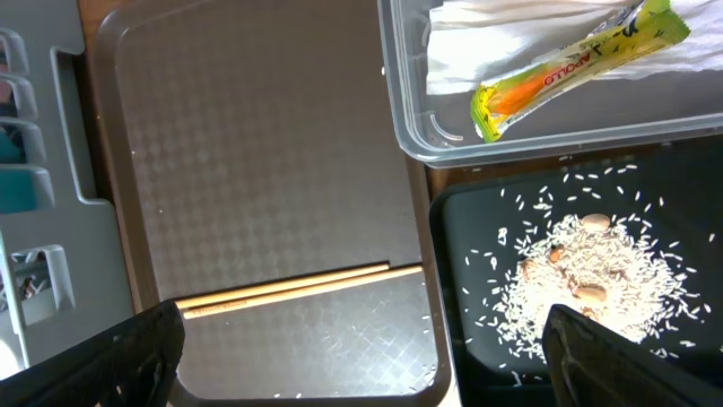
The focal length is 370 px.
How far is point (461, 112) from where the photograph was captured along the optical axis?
0.282 m

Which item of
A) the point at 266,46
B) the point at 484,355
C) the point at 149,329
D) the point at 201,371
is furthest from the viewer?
the point at 201,371

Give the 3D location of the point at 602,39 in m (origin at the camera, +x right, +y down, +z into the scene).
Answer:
(0.159, -0.106, 0.235)

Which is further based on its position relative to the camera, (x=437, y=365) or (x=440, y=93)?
(x=437, y=365)

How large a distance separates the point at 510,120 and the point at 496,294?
135 millimetres

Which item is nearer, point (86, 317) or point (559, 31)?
point (559, 31)

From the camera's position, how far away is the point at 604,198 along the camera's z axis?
26.7 centimetres

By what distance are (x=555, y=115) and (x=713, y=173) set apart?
4.36 inches

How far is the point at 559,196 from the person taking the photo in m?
0.274

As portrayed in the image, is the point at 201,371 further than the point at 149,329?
Yes

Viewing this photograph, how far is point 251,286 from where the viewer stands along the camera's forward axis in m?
0.343

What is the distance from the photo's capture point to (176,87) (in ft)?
1.129

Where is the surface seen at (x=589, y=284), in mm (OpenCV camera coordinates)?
(172, 61, 270)

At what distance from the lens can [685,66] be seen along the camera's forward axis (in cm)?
24.1

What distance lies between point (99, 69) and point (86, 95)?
0.030m

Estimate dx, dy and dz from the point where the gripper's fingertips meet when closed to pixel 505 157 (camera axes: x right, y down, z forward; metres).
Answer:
(0.107, -0.067, 0.170)

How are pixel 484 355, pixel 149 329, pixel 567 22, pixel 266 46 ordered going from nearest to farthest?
pixel 149 329
pixel 567 22
pixel 484 355
pixel 266 46

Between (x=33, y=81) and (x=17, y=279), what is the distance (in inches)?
6.69

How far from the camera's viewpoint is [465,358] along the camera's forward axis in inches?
11.77

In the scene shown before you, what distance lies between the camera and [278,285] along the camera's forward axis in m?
0.336

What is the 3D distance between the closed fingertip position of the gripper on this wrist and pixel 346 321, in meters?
0.239

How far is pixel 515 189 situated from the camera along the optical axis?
28.1 centimetres

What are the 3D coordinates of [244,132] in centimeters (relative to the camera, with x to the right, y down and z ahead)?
(-10.3, -6.3, 33.1)

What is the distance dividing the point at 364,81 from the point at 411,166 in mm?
80

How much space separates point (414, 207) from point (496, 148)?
0.079 meters

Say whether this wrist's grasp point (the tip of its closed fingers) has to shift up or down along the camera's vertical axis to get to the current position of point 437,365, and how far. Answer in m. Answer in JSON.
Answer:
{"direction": "down", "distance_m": 0.102}

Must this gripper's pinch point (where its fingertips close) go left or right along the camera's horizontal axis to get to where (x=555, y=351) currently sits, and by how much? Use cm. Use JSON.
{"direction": "right", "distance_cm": 4.9}
